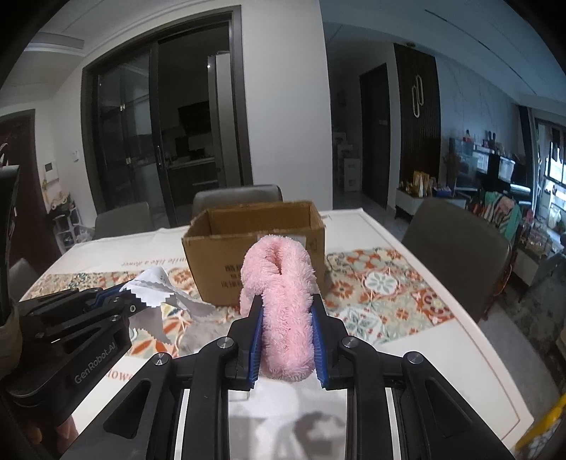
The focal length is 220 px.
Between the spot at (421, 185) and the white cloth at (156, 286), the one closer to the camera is the white cloth at (156, 286).
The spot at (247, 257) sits 0.4 ft from the camera.
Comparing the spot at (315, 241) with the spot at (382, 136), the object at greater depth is the spot at (382, 136).
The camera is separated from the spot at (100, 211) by 4.9 ft.
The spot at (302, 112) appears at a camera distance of 4.3 ft.
